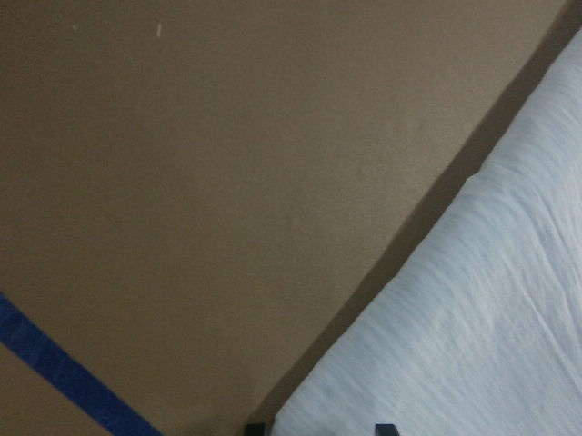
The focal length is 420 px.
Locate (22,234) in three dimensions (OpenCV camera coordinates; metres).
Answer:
(-0.086, 0.005, 0.135)

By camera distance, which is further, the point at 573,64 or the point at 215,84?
the point at 573,64

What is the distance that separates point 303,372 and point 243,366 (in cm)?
2.6

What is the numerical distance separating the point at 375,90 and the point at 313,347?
0.114 metres

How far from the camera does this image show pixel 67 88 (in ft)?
0.461

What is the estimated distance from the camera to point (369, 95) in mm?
185

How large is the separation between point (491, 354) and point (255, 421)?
4.30 inches

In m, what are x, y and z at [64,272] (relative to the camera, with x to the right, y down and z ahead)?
(-0.075, 0.017, 0.140)

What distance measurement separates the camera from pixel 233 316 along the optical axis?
0.161 metres

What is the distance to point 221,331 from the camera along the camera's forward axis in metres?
0.159

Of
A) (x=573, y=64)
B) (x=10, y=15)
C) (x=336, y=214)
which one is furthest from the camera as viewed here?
(x=573, y=64)

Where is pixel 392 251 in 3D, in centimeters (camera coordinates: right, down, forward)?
(4.5, 1.4, 18.9)

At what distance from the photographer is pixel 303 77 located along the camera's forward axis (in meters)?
0.174

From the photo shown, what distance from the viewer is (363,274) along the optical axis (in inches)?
7.20

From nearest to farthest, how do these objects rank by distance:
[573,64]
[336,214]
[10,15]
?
[10,15] < [336,214] < [573,64]

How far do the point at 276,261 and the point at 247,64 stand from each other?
78 millimetres

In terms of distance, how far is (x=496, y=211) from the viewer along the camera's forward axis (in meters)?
0.192

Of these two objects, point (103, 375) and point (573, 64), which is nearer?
point (103, 375)

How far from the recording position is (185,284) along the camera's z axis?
0.155 meters

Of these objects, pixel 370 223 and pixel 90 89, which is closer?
pixel 90 89

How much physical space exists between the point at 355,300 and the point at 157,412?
0.088 m

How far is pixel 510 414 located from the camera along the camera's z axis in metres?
0.195

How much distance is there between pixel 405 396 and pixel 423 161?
10.4cm
